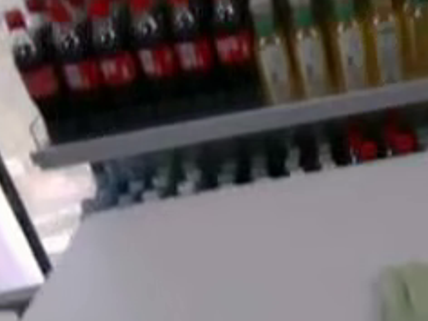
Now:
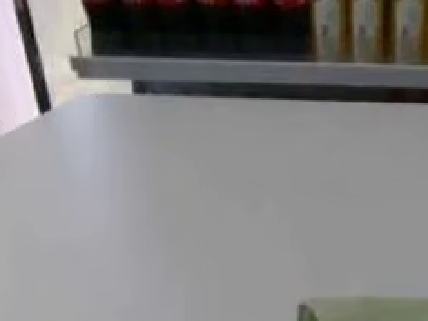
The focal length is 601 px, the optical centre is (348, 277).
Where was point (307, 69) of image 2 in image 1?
[263, 115]
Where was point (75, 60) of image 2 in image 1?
[35, 155]
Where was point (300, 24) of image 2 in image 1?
[249, 75]
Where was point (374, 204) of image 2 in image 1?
[409, 278]
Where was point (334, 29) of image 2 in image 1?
[283, 74]
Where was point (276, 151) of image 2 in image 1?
[297, 238]
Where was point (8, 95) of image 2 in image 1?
out of view
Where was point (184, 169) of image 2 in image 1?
[223, 279]
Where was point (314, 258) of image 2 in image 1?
out of view
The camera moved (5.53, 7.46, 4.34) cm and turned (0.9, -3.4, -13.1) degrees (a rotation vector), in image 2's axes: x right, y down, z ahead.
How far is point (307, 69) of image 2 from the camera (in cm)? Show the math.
Same point in image 1: (263, 115)
Lens distortion: small
Corrected for the turn = (263, 115) rotated by (-0.9, 3.4, 13.1) degrees = (336, 115)
Shift in y = 115 − 69 = 46 px
Pixels from centre = 115 − 277 = -162 px
Depth = (focal length × move down − pixels from centre × move ahead) / shift = (601 × 7.46 − (-162) × 4.34) / 46 = (4483.46 − (-703.08)) / 46 = 5186.54 / 46 = 112.8 cm
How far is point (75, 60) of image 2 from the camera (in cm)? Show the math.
Same point in image 1: (35, 155)
Lens distortion: small
Corrected for the turn = (35, 155) rotated by (-0.9, 3.4, 13.1) degrees = (113, 106)
Shift in y = 106 − 60 = 46 px
Pixels from centre = 106 − 277 = -171 px
Depth = (focal length × move down − pixels from centre × move ahead) / shift = (601 × 7.46 − (-171) × 4.34) / 46 = (4483.46 − (-742.14)) / 46 = 5225.6 / 46 = 113.6 cm
